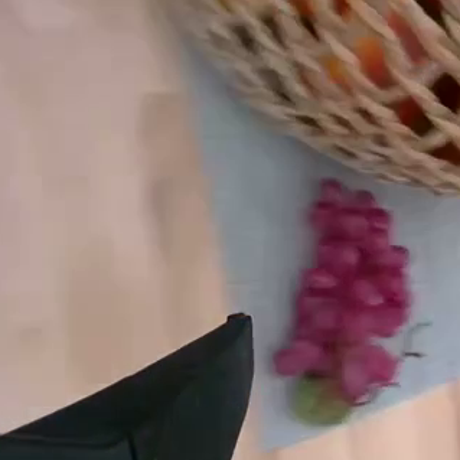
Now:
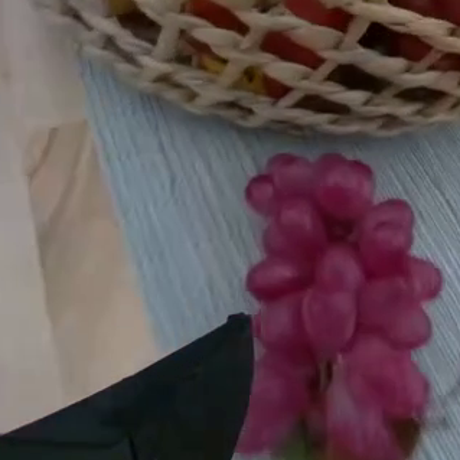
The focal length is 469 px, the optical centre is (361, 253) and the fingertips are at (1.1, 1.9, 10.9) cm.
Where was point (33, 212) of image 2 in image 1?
[145, 171]
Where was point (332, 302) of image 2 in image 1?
[352, 303]
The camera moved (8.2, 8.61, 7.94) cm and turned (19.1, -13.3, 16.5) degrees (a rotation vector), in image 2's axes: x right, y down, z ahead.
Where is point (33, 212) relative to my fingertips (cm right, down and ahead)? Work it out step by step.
Match in image 1: (145, 171)
Lens distortion: small
With the camera's turn undone = (145, 171) rotated by (-19.1, 13.3, -16.5) degrees = (272, 374)
Shift in x = 272 − 33 = 239 px
Pixels from centre = 272 − 361 = -89 px
Depth = (focal length × move right − pixels from centre × move ahead) / shift = (469 × 8.2 − (-89) × 7.94) / 239 = (3845.8 − (-706.66)) / 239 = 4552.46 / 239 = 19.0 cm
Right of the camera = (x − centre x) × depth / focal length = (33 − 361) × 19.0 / 469 = -13.3 cm
Down from the camera = (y − centre y) × depth / focal length = (212 − 253) × 19.0 / 469 = -1.7 cm
Offset = (right, down, depth) − fingertips = (-13.3, -1.7, 19.0) − (1.1, 1.9, 10.9) = (-14.4, -3.6, 8.1) cm
Between the fingers? no
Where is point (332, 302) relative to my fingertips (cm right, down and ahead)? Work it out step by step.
Match in image 1: (352, 303)
Lens distortion: small
With the camera's turn undone = (352, 303) rotated by (-19.1, 13.3, -16.5) degrees = (508, 459)
Shift in x = 508 − 332 = 176 px
Pixels from centre = 508 − 361 = 147 px
Depth = (focal length × move right − pixels from centre × move ahead) / shift = (469 × 8.2 − 147 × 7.94) / 176 = (3845.8 − 1167.18) / 176 = 2678.62 / 176 = 15.2 cm
Right of the camera = (x − centre x) × depth / focal length = (332 − 361) × 15.2 / 469 = -0.9 cm
Down from the camera = (y − centre y) × depth / focal length = (302 − 253) × 15.2 / 469 = 1.6 cm
Offset = (right, down, depth) − fingertips = (-0.9, 1.6, 15.2) − (1.1, 1.9, 10.9) = (-2.0, -0.3, 4.3) cm
Between the fingers? no
